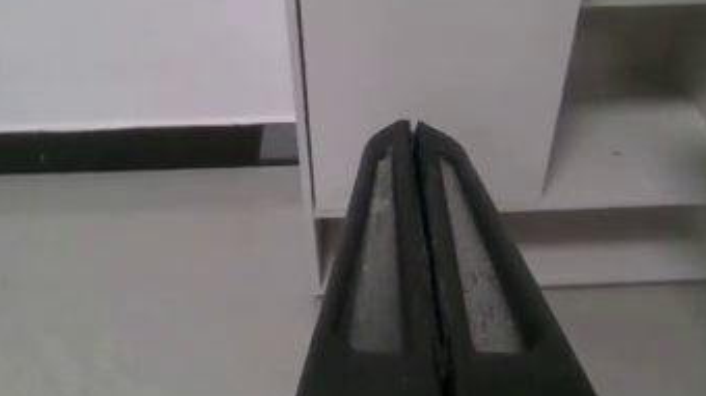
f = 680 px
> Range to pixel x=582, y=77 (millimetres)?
727
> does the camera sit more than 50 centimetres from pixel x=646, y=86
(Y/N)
Y
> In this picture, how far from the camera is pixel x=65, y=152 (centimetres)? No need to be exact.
79
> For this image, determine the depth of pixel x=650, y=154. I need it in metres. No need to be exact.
0.65
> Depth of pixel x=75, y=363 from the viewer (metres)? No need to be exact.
0.62
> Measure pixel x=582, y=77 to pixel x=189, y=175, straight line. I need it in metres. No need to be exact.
0.46
